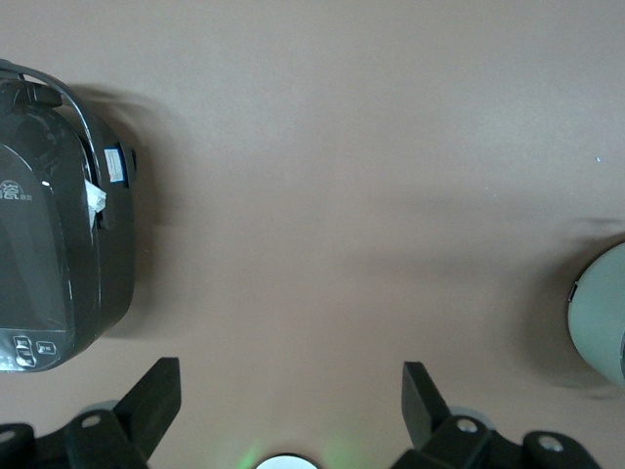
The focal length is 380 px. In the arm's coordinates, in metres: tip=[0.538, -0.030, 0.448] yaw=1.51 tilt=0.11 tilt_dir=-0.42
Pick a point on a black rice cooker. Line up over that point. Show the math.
Black rice cooker: pixel (59, 265)
Spot straight below the gripper: (320, 222)
Offset right in the picture: about -0.309 m
Offset up in the picture: about -0.021 m
Picture right, in the arm's axes = (cos(yaw), sin(yaw)) = (cos(1.51), sin(1.51)) = (0.061, 0.998)
Picture up, in the arm's axes = (-sin(yaw), cos(yaw)) = (-0.998, 0.061)
Move = offset right * picture right + offset up * picture up = -0.309 * (0.061, 0.998) + (-0.021) * (-0.998, 0.061) = (0.002, -0.310) m
New position = tip + move = (0.538, -0.030) + (0.002, -0.310) = (0.540, -0.340) m
Distance to move = sqrt(0.002^2 + (-0.310)^2) = 0.310 m
Already lined up (within 0.02 m)? 0.310 >= 0.02, so no
